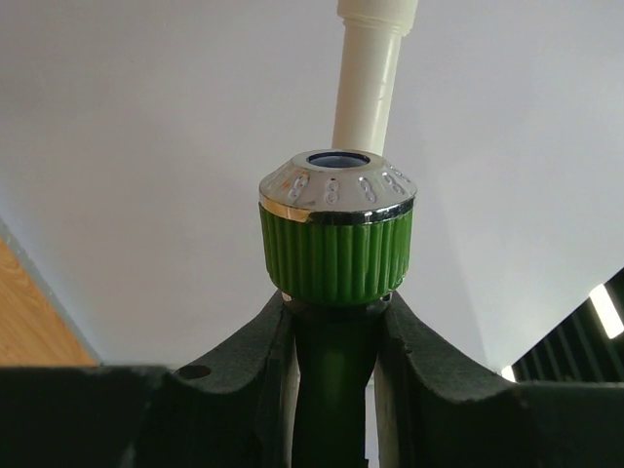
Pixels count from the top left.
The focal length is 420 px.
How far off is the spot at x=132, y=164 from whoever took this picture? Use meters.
The camera is separated from the spot at x=132, y=164 by 0.509 m.
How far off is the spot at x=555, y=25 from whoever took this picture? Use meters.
The camera is separated from the spot at x=555, y=25 by 0.389 m.
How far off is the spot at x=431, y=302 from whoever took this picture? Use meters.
The camera is separated from the spot at x=431, y=302 by 0.759 m.
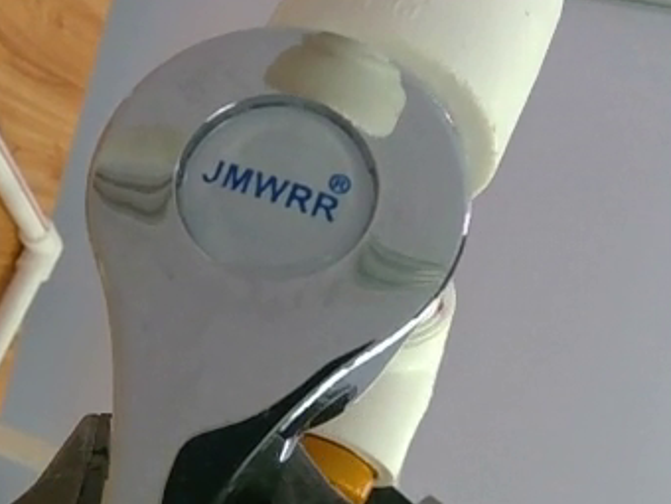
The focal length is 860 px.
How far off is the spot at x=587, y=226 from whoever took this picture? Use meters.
The camera is separated from the spot at x=587, y=226 by 0.847 m.
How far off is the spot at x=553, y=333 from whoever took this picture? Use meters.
The camera is separated from the spot at x=553, y=333 by 0.841 m.
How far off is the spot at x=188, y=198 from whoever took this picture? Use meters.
The camera is separated from the spot at x=188, y=198 by 0.113 m.
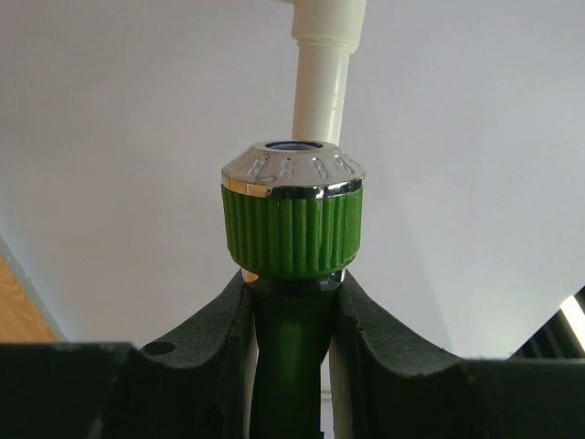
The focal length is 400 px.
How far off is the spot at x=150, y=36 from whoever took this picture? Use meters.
The camera is separated from the spot at x=150, y=36 by 0.381 m.
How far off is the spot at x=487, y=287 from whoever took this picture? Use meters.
The camera is separated from the spot at x=487, y=287 by 0.695 m.
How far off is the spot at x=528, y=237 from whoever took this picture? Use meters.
The camera is separated from the spot at x=528, y=237 by 0.608 m.
